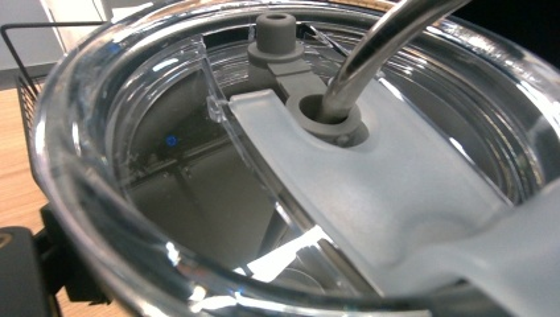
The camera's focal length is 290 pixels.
[INFO] the point at (13, 136) camera depth: 0.32 metres
[INFO] the point at (36, 194) to the point at (27, 171) straight line: 0.04 metres
[INFO] the point at (0, 157) z distance from camera: 0.30 metres
[INFO] distance camera to the point at (27, 171): 0.29 metres
